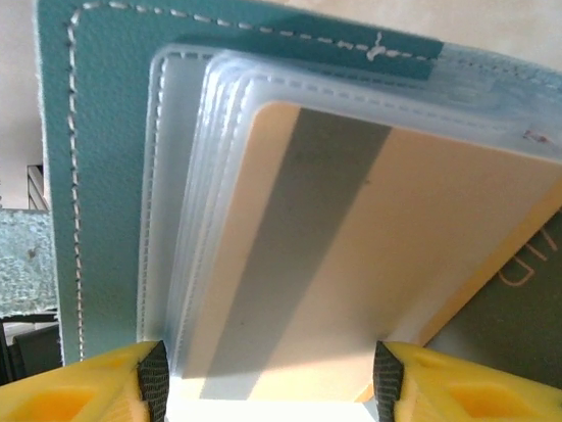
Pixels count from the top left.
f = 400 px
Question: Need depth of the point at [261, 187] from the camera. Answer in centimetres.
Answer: Close to 6.1 cm.

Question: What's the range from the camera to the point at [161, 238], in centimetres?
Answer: 7.7 cm.

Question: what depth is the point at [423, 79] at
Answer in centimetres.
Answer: Somewhere near 6.7 cm.

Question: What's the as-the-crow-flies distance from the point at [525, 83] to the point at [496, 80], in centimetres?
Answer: It's about 0.7 cm.

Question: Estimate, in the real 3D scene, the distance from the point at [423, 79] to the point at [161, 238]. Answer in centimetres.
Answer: It comes to 5.5 cm.

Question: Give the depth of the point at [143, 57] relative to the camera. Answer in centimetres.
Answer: Looks like 5.8 cm.

